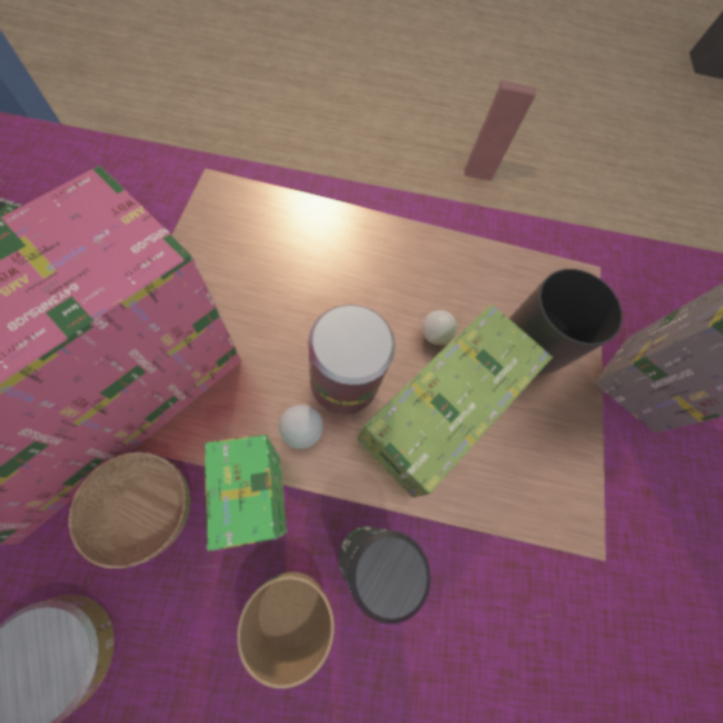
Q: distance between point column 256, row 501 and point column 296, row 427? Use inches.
About 4.0 in.

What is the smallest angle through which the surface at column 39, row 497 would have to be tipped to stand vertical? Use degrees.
About 0 deg.

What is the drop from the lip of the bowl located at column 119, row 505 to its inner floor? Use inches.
About 1.8 in.

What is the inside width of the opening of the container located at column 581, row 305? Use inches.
About 3.3 in.

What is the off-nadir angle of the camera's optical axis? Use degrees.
About 22 deg.

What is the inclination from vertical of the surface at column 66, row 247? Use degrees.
About 90 deg.

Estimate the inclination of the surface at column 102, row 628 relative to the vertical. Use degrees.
About 0 deg.

